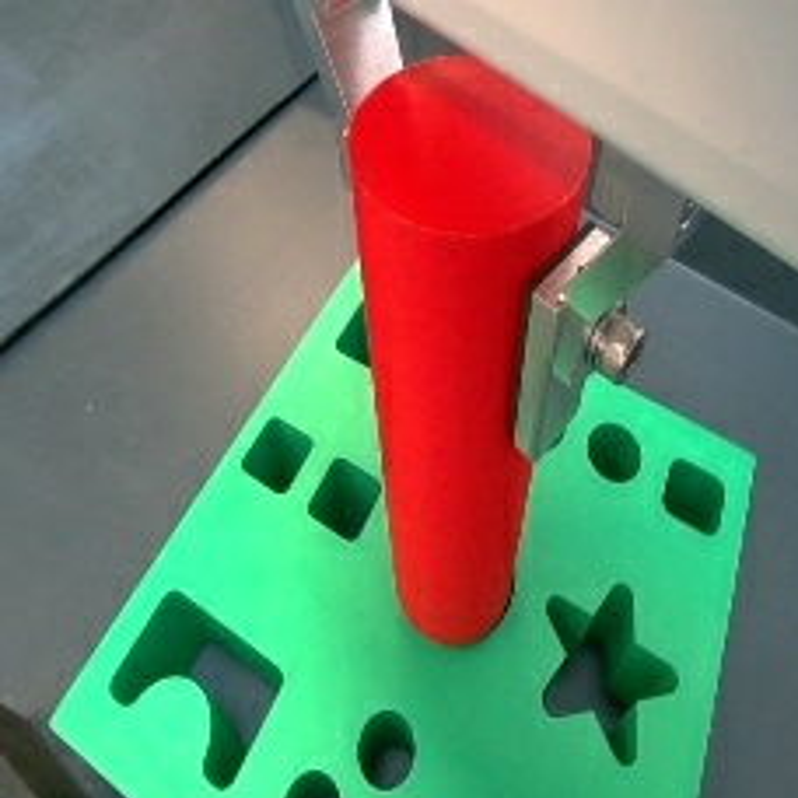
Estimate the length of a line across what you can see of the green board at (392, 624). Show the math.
Real size ~ 23.0 cm
Opposite edges: (176, 529), (701, 761)
Size in pixels = sqrt((701 - 176)**2 + (761 - 529)**2) = 574 px
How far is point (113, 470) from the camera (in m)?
0.316
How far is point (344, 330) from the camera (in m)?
0.299
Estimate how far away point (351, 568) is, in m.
0.239
